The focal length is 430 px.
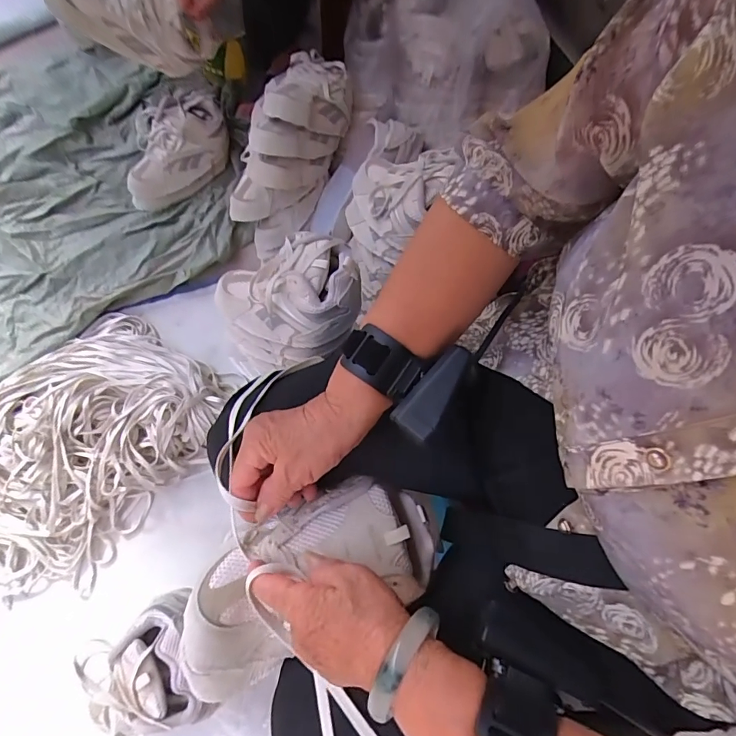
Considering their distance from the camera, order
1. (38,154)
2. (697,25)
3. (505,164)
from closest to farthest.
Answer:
1. (697,25)
2. (505,164)
3. (38,154)

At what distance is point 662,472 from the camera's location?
0.586 feet

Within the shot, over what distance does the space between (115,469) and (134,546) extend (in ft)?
0.473

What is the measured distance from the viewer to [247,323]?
1.913 feet

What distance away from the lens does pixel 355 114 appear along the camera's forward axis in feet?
2.750

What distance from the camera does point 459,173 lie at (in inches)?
10.99

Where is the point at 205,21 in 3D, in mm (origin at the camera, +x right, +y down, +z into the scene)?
(-291, -619, 774)

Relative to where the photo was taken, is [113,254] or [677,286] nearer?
[677,286]

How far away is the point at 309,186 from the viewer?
0.793 meters

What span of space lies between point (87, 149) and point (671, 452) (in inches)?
47.67

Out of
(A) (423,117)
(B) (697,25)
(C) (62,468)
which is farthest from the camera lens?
(A) (423,117)

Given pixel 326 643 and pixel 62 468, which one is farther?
pixel 62 468

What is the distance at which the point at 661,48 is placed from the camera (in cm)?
18.2

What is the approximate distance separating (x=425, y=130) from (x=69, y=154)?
0.775m

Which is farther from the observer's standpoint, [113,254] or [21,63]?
[21,63]

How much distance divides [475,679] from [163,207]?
98.7cm

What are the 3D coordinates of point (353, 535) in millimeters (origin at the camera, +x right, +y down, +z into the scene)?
(-12, 137, 354)

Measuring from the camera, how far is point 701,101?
0.518 feet

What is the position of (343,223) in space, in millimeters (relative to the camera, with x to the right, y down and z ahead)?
(-41, -248, 739)

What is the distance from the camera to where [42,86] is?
98.0 cm

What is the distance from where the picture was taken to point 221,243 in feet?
2.823

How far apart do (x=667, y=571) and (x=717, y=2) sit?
231 mm

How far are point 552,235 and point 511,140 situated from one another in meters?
0.070
